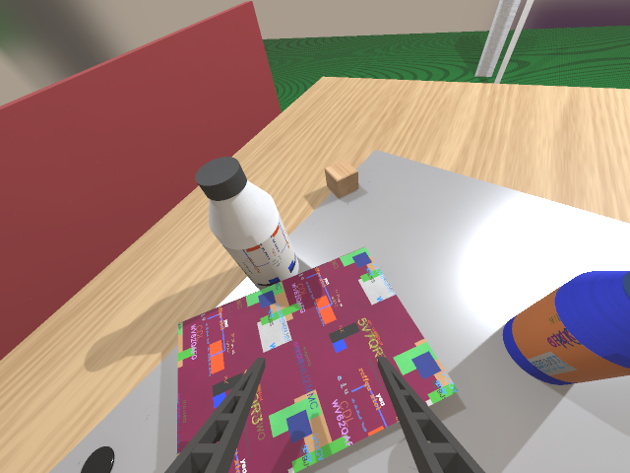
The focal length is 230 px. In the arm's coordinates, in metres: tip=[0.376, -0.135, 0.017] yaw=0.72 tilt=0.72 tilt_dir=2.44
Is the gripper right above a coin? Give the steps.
Coin: pixel (99, 461)
Where the gripper would land if it went straight down: (330, 375)
Gap right in the picture ≈ -0.178 m
Gap up in the picture ≈ -0.050 m
Picture right, in the arm's axes = (cos(yaw), sin(yaw)) = (cos(0.72), sin(0.72)) = (0.752, 0.659)
Picture up, in the arm's axes = (-sin(yaw), cos(yaw)) = (-0.659, 0.752)
Move = gap right × picture right + gap up × picture up = -0.178 × (0.752, 0.659) + (-0.050) × (-0.659, 0.752) = (-0.101, -0.155) m
New position = tip + move = (0.376, -0.135) + (-0.101, -0.155) = (0.275, -0.290) m
Distance to move = √((-0.101)² + (-0.155)²) = 0.185 m
Lined up (within 0.02 m)? 0.185 ≥ 0.02, so no
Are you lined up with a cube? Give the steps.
Cube: pixel (342, 178)
Where the gripper would land if it went straight down: (330, 375)
Gap right in the picture ≈ 0.025 m
Gap up in the picture ≈ 0.206 m
Picture right, in the arm's axes = (cos(yaw), sin(yaw)) = (cos(0.72), sin(0.72)) = (0.752, 0.659)
Picture up, in the arm's axes = (-sin(yaw), cos(yaw)) = (-0.659, 0.752)
Move = gap right × picture right + gap up × picture up = 0.025 × (0.752, 0.659) + 0.206 × (-0.659, 0.752) = (-0.117, 0.171) m
New position = tip + move = (0.376, -0.135) + (-0.117, 0.171) = (0.259, 0.036) m
Distance to move = √((-0.117)² + 0.171²) = 0.207 m
Lined up (within 0.02 m)? 0.207 ≥ 0.02, so no
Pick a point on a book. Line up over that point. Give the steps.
Book: pixel (306, 364)
Where the gripper would land if it went straight down: (330, 375)
Gap right in the picture ≈ -0.017 m
Gap up in the picture ≈ 0.007 m
Picture right, in the arm's axes = (cos(yaw), sin(yaw)) = (cos(0.72), sin(0.72)) = (0.752, 0.659)
Picture up, in the arm's axes = (-sin(yaw), cos(yaw)) = (-0.659, 0.752)
Move = gap right × picture right + gap up × picture up = -0.017 × (0.752, 0.659) + 0.007 × (-0.659, 0.752) = (-0.017, -0.006) m
New position = tip + move = (0.376, -0.135) + (-0.017, -0.006) = (0.359, -0.141) m
Distance to move = √((-0.017)² + (-0.006)²) = 0.018 m
Lined up before moving (within 0.02 m)? 0.018 < 0.02, so yes
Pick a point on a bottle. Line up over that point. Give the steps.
Bottle: pixel (247, 223)
Where the gripper would land if it went straight down: (330, 375)
Gap right in the picture ≈ -0.047 m
Gap up in the picture ≈ 0.085 m
Picture right, in the arm's axes = (cos(yaw), sin(yaw)) = (cos(0.72), sin(0.72)) = (0.752, 0.659)
Picture up, in the arm's axes = (-sin(yaw), cos(yaw)) = (-0.659, 0.752)
Move = gap right × picture right + gap up × picture up = -0.047 × (0.752, 0.659) + 0.085 × (-0.659, 0.752) = (-0.091, 0.033) m
New position = tip + move = (0.376, -0.135) + (-0.091, 0.033) = (0.285, -0.102) m
Distance to move = √((-0.091)² + 0.033²) = 0.097 m
Lined up before moving (within 0.02 m)? 0.097 ≥ 0.02, so no
